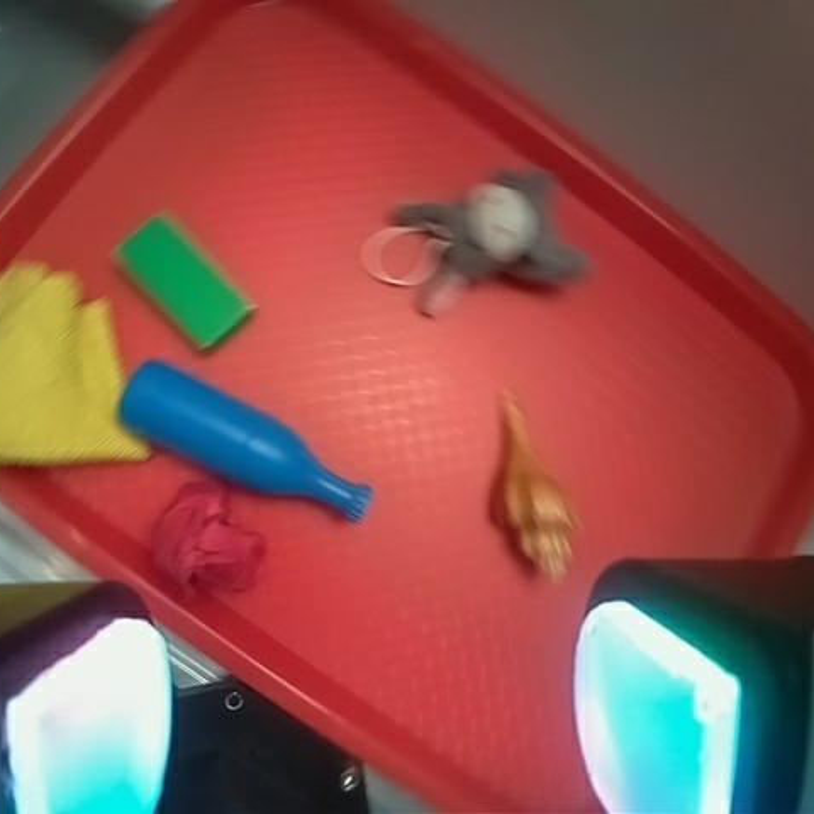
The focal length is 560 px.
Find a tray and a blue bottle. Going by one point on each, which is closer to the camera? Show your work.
Tray: at (653, 340), depth ≈ 31.7 cm
Blue bottle: at (231, 438), depth ≈ 25.4 cm
Depths: 25.4 < 31.7
Closer to the camera: blue bottle
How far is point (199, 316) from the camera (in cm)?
27.5
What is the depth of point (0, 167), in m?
0.294
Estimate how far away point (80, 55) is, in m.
0.307
